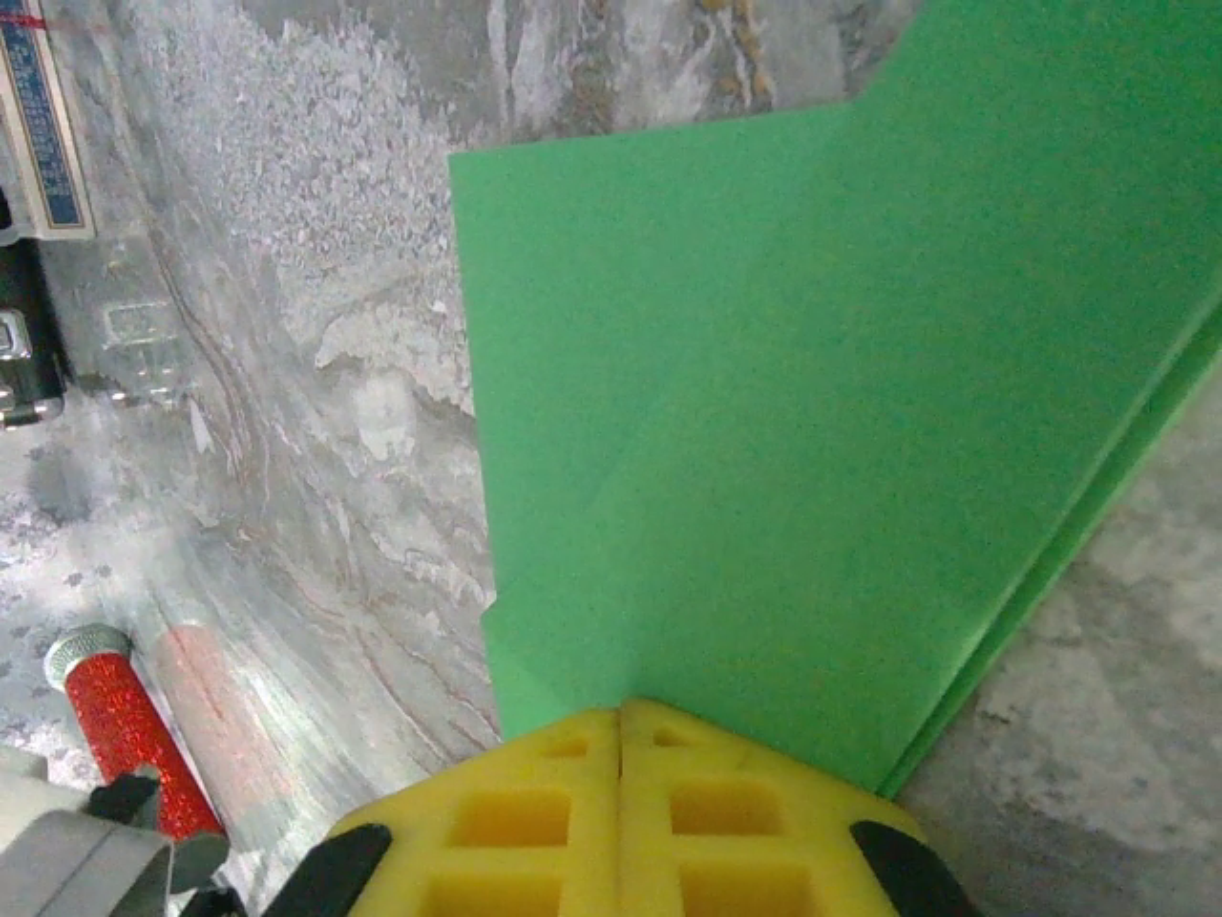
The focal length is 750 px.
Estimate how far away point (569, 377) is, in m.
0.09
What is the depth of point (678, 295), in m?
0.07
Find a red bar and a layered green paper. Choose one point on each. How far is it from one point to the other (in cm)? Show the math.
Red bar: at (121, 734), depth: about 45.2 cm
Layered green paper: at (821, 423), depth: about 6.5 cm
Difference across the image: about 36.3 cm
Depth difference = 45.2 - 6.5 = 38.7 cm
Distance = sqrt(difference across the image^2 + depth difference^2) = sqrt(36.3^2 + 38.7^2) = 53.1 cm
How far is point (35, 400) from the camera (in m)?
0.41
